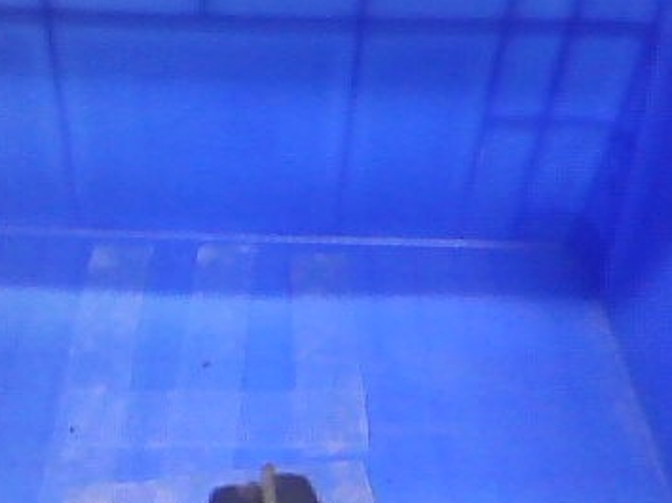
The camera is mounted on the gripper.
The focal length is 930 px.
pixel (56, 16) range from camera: 16.0 inches
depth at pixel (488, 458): 16.3 inches
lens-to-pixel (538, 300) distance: 19.2 inches
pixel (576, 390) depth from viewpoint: 17.6 inches
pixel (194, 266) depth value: 19.0 inches
